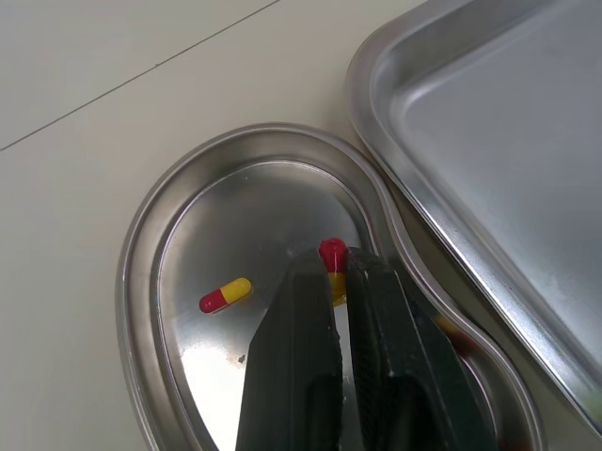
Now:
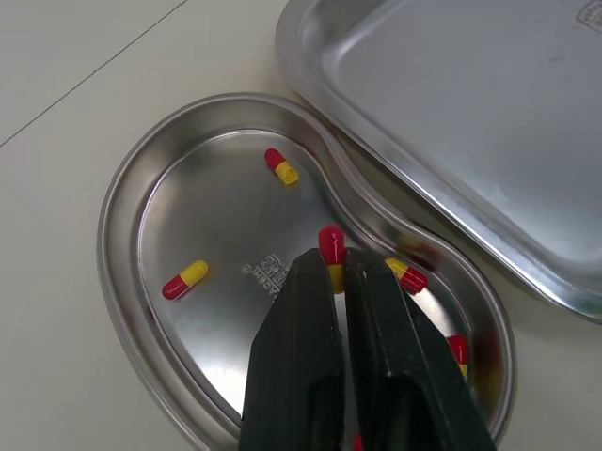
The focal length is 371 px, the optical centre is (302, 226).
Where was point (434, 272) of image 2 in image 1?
[465, 360]
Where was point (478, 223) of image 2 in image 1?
[529, 324]
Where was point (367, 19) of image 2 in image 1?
[446, 67]
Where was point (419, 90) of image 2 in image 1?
[486, 154]
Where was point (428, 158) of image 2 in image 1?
[483, 231]
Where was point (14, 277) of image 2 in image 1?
[34, 263]
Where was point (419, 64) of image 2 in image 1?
[493, 125]
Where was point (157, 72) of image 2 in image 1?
[217, 80]
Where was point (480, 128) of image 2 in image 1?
[546, 209]
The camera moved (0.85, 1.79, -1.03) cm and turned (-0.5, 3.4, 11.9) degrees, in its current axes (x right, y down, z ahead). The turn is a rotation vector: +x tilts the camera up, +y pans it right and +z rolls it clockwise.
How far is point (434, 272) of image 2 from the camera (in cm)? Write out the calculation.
Same point in image 1: (465, 360)
Lens distortion: small
Without the rotation = (465, 360) rotated by (0.5, -3.4, -11.9) degrees = (462, 320)
Disparity in y = 320 - 272 = 48 px
Pixels from centre = 320 - 226 = 94 px
Depth = (focal length × move down - pixels from centre × move ahead) / disparity = (371 × 1.79 - 94 × (-1.03)) / 48 = (664.09 - (-96.82)) / 48 = 760.91 / 48 = 15.9 cm
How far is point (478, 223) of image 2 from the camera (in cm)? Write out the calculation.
Same point in image 1: (529, 324)
Lens distortion: small
Without the rotation = (529, 324) rotated by (0.5, -3.4, -11.9) degrees = (514, 272)
Disparity in y = 272 - 223 = 49 px
Pixels from centre = 272 - 226 = 46 px
Depth = (focal length × move down - pixels from centre × move ahead) / disparity = (371 × 1.79 - 46 × (-1.03)) / 49 = (664.09 - (-47.38)) / 49 = 711.47 / 49 = 14.5 cm
